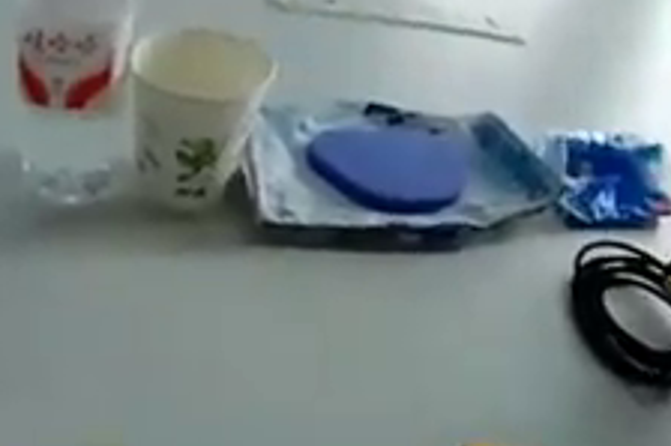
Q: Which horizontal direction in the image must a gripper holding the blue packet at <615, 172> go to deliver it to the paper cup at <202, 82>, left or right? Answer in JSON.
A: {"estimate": "left"}
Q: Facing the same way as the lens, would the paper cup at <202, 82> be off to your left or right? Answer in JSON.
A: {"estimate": "left"}
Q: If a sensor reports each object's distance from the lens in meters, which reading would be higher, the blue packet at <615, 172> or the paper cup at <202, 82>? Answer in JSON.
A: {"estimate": "the blue packet"}
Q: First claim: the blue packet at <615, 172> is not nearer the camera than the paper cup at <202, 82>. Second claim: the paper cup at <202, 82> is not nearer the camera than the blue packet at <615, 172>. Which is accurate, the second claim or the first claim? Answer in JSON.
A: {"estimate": "the first claim"}
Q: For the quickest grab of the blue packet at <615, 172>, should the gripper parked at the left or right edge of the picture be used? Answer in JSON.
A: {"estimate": "right"}
